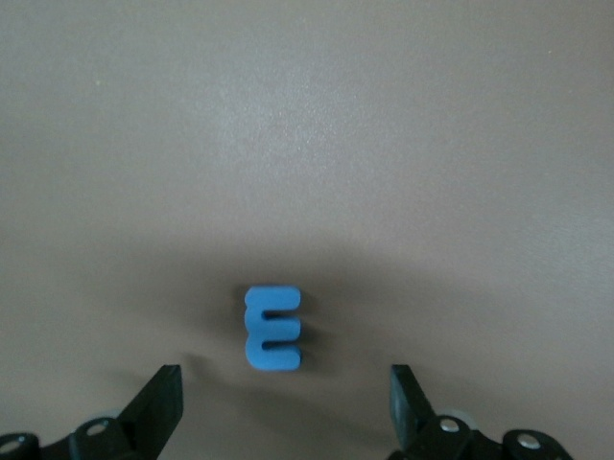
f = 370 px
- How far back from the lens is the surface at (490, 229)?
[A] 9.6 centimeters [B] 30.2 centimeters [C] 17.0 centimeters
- C
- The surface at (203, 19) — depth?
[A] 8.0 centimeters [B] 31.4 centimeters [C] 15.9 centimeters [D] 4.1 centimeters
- C
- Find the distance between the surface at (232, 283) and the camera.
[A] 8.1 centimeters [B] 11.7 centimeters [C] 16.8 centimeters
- C
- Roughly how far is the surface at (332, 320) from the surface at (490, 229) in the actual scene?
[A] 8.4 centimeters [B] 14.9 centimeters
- A
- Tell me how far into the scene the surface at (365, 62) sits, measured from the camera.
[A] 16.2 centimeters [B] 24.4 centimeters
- A
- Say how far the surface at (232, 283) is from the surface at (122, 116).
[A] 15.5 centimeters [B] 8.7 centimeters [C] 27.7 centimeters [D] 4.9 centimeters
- B
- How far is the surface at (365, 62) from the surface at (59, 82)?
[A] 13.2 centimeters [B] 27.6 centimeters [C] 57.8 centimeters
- A
